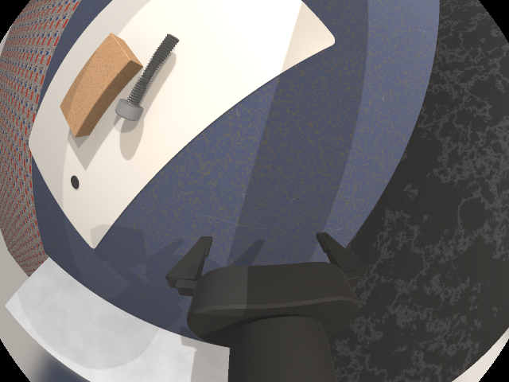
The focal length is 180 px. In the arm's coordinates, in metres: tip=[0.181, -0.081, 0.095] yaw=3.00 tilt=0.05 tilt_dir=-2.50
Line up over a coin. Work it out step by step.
Coin: at (75, 181)
Where the gripper would land: (258, 202)
Gap right in the picture ≈ -0.269 m
Gap up in the picture ≈ 0.039 m
Picture right, in the arm's axes = (cos(yaw), sin(yaw)) = (cos(3.00), sin(3.00)) = (-0.990, 0.141)
Picture up, in the arm's axes = (-sin(yaw), cos(yaw)) = (-0.141, -0.990)
Move = gap right × picture right + gap up × picture up = -0.269 × (-0.990, 0.141) + 0.039 × (-0.141, -0.990) = (0.261, -0.077) m
Target = tip + move = (0.181, -0.081) + (0.261, -0.077) = (0.442, -0.158) m
Distance to move = √(0.261² + (-0.077)²) = 0.272 m
Already lined up (within 0.02 m)? 0.272 ≥ 0.02, so no
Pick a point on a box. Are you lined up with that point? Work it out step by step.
Box: at (99, 84)
Where the gripper would land: (258, 202)
Gap right in the picture ≈ -0.169 m
Gap up in the picture ≈ 0.150 m
Picture right, in the arm's axes = (cos(yaw), sin(yaw)) = (cos(3.00), sin(3.00)) = (-0.990, 0.141)
Picture up, in the arm's axes = (-sin(yaw), cos(yaw)) = (-0.141, -0.990)
Move = gap right × picture right + gap up × picture up = -0.169 × (-0.990, 0.141) + 0.150 × (-0.141, -0.990) = (0.146, -0.172) m
Target = tip + move = (0.181, -0.081) + (0.146, -0.172) = (0.327, -0.253) m
Distance to move = √(0.146² + (-0.172)²) = 0.226 m
Lined up (within 0.02 m)? 0.226 ≥ 0.02, so no
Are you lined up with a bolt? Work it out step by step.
Bolt: at (139, 89)
Where the gripper would land: (258, 202)
Gap right in the picture ≈ -0.118 m
Gap up in the picture ≈ 0.133 m
Picture right, in the arm's axes = (cos(yaw), sin(yaw)) = (cos(3.00), sin(3.00)) = (-0.990, 0.141)
Picture up, in the arm's axes = (-sin(yaw), cos(yaw)) = (-0.141, -0.990)
Move = gap right × picture right + gap up × picture up = -0.118 × (-0.990, 0.141) + 0.133 × (-0.141, -0.990) = (0.098, -0.148) m
Target = tip + move = (0.181, -0.081) + (0.098, -0.148) = (0.279, -0.229) m
Distance to move = √(0.098² + (-0.148)²) = 0.178 m
Lined up (within 0.02 m)? 0.178 ≥ 0.02, so no
